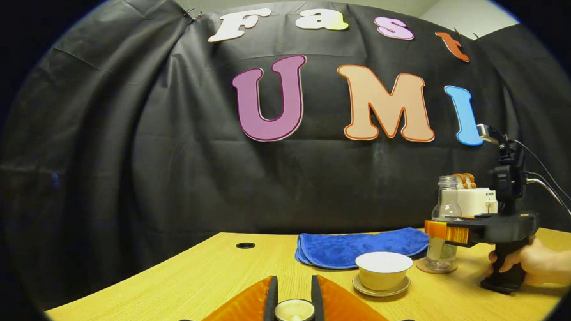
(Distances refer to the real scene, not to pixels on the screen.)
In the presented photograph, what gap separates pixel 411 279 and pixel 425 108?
25.81 inches

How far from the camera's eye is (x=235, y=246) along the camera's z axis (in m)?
0.478

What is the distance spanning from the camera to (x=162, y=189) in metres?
0.573

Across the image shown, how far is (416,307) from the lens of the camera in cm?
15.2

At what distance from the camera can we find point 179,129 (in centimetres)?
63.9

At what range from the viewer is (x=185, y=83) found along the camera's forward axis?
672 millimetres

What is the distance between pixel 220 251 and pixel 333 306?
0.422 metres

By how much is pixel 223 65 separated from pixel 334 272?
0.835m

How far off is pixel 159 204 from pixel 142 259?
0.234 metres

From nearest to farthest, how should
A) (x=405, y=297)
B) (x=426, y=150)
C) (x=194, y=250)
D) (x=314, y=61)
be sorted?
(x=405, y=297) < (x=194, y=250) < (x=426, y=150) < (x=314, y=61)

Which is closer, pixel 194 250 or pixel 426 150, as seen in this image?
pixel 194 250

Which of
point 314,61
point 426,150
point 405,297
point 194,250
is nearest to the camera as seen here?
point 405,297

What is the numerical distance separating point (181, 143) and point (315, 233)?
1.850 feet

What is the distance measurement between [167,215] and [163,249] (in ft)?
0.448

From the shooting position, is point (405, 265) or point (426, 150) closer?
point (405, 265)

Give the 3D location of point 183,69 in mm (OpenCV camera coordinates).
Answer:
(-405, -429, 675)

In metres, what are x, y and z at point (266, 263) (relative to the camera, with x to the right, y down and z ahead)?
(-0.042, 0.235, 0.362)

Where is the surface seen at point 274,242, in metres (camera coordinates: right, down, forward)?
(-0.033, 0.257, 0.522)

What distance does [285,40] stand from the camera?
70.0cm

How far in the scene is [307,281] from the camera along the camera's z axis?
0.278 m

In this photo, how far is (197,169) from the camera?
2.107ft

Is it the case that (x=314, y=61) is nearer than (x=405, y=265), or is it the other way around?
(x=405, y=265)

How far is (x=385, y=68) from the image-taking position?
64.5 cm
